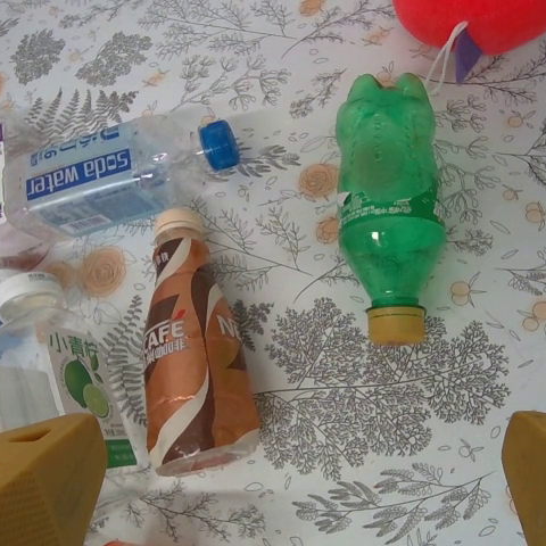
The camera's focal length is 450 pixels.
sideways move needed to align with the brown coffee bottle at pixel (192, 364) in inches? Round it. -> left 2
What forward distance along the tool axis separates the fingertips from the brown coffee bottle at pixel (192, 364) in inches? Round it. Digits only. -> 5
